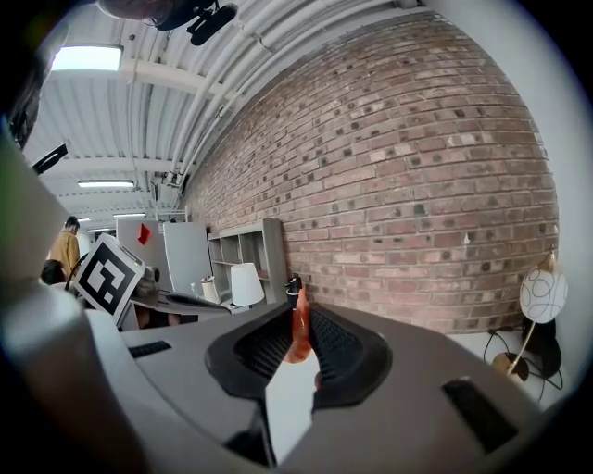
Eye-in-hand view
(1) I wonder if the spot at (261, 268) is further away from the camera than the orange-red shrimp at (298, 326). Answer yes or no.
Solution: yes
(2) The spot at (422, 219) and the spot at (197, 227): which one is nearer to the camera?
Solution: the spot at (422, 219)
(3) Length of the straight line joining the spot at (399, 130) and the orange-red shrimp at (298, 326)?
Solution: approx. 69.0 cm
